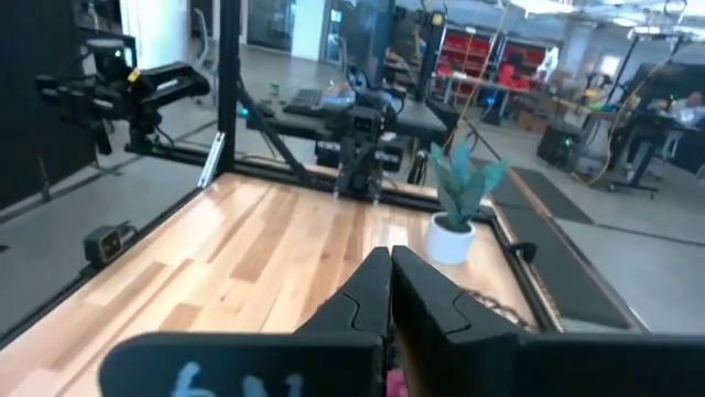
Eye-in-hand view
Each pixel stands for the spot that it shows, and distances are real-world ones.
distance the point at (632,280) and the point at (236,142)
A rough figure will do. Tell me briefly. Looks like 2985 millimetres.
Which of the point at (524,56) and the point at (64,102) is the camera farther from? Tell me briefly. My answer is the point at (524,56).
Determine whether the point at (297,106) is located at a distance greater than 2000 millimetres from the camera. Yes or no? No.
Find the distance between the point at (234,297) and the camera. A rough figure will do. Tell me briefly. 558 millimetres from the camera.
